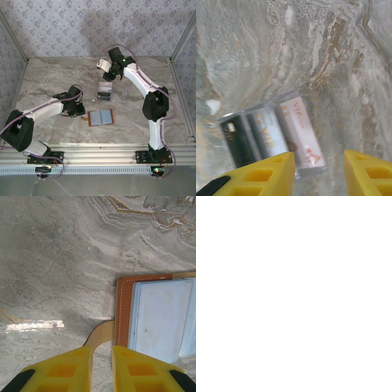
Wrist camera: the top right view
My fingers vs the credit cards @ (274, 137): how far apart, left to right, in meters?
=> 0.052 m left.
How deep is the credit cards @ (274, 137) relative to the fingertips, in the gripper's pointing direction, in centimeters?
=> 8.3 cm in the pointing direction.
